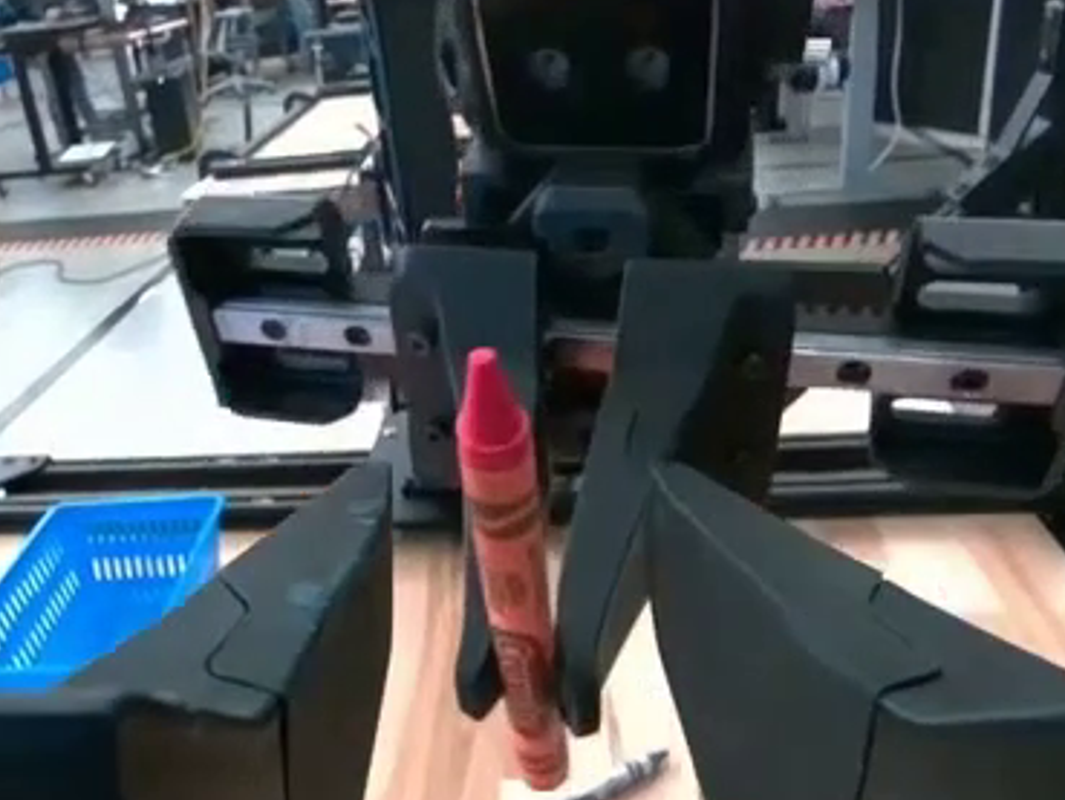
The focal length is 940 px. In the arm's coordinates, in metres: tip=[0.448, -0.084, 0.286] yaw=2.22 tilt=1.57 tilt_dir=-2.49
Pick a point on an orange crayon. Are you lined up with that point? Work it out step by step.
Orange crayon: at (500, 480)
Going straight down, the gripper lands at: (531, 511)
Offset right in the image ~ -0.003 m
Offset up in the image ~ -0.001 m
Image right, in the arm's axes = (cos(yaw), sin(yaw)) = (cos(2.22), sin(2.22)) = (-0.605, 0.797)
Image up, in the arm's axes = (-sin(yaw), cos(yaw)) = (-0.797, -0.605)
Move = offset right * image right + offset up * image up = -0.003 * (-0.605, 0.797) + (-0.001) * (-0.797, -0.605) = (0.003, -0.002) m
Target = tip + move = (0.448, -0.084) + (0.003, -0.002) = (0.451, -0.086) m
Length of the move = sqrt(0.003**2 + (-0.002)**2) = 0.004 m
Lined up (within 0.02 m)? 0.004 < 0.02, so yes
